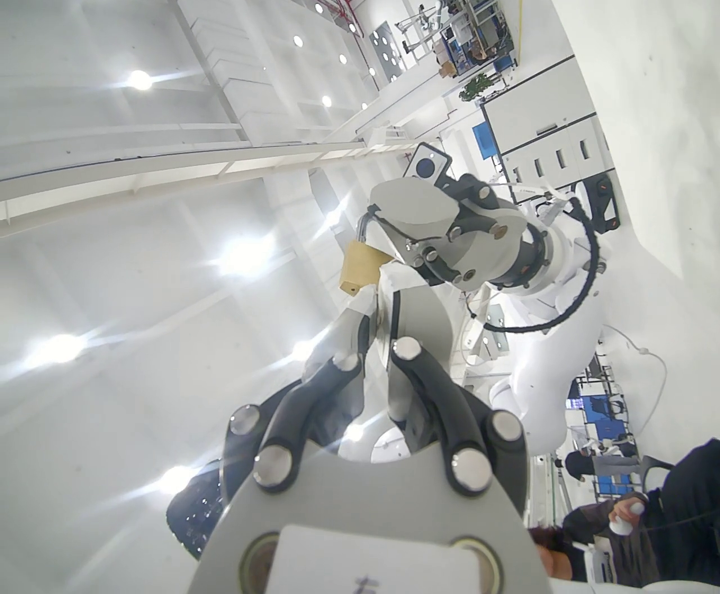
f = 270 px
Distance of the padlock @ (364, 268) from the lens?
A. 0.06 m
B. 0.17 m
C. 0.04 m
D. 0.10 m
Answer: B
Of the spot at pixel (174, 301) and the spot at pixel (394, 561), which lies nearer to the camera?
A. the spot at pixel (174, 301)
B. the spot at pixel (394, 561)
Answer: B
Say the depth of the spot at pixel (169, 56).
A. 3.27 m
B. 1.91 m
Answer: A
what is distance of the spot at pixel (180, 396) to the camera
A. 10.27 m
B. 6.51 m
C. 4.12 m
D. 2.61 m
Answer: D
